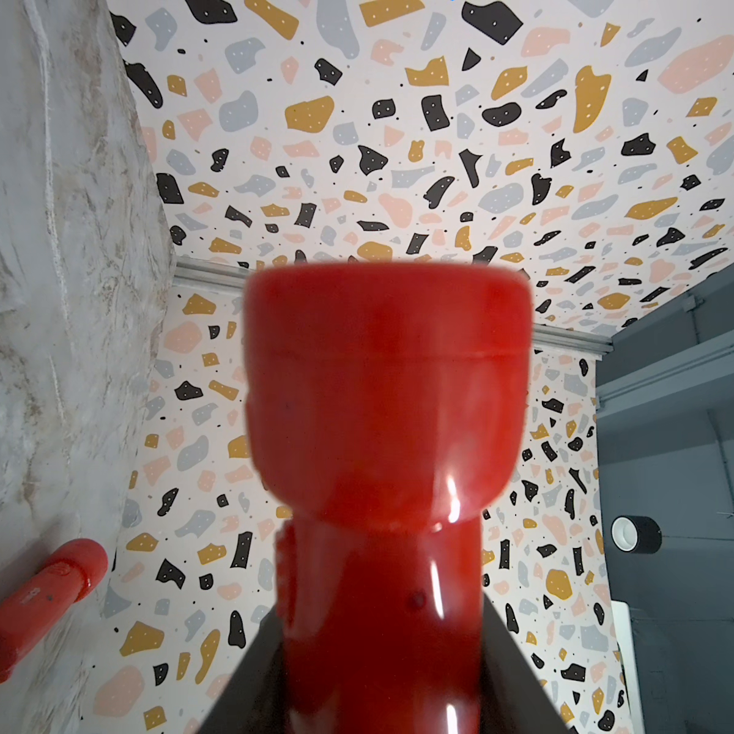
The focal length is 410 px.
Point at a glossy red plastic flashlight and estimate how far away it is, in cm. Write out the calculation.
Location: (14, 628)
Edges: (13, 593), (50, 628)
Apparent span = √((50 - 13)² + (628 - 593)²) = 51 px
Actual span ≈ 3.4 cm
Distance = focal length × actual span / apparent span = 410 × 3.4 / 51 = 27.3 cm
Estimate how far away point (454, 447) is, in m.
0.060
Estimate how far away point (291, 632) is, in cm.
7.1
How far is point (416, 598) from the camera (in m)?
0.064
